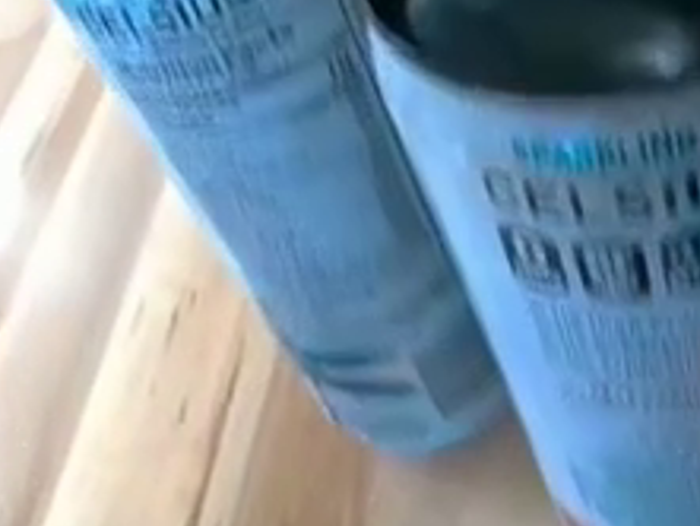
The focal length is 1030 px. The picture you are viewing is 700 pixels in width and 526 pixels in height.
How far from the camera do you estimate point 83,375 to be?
305mm

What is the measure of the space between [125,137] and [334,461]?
162 millimetres

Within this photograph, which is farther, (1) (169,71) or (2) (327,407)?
(2) (327,407)

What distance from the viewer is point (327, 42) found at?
6.32 inches

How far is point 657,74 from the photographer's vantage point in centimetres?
10.5

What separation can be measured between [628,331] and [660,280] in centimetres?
1.0

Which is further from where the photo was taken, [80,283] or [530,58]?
[80,283]

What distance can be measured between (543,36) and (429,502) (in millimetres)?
159

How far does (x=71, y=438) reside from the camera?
29.1cm

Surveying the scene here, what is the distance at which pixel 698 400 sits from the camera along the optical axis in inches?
5.47

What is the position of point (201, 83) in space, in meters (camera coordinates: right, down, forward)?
(-0.024, -0.028, 0.159)

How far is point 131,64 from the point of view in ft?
0.523

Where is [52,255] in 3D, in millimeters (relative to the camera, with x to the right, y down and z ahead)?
(-101, -3, 341)

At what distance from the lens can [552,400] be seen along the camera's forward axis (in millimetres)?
148

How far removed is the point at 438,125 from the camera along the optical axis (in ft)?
0.381

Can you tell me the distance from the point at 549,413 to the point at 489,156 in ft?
0.172

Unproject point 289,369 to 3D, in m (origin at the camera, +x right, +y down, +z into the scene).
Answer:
(-0.017, 0.028, 0.282)

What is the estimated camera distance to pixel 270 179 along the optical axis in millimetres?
176

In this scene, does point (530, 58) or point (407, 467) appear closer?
point (530, 58)

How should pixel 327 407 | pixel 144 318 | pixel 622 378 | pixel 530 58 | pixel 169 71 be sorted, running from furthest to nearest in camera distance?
pixel 144 318, pixel 327 407, pixel 169 71, pixel 622 378, pixel 530 58

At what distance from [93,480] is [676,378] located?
0.188m

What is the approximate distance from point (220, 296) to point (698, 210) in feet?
0.683

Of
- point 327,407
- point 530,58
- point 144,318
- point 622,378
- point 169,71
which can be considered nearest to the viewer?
point 530,58
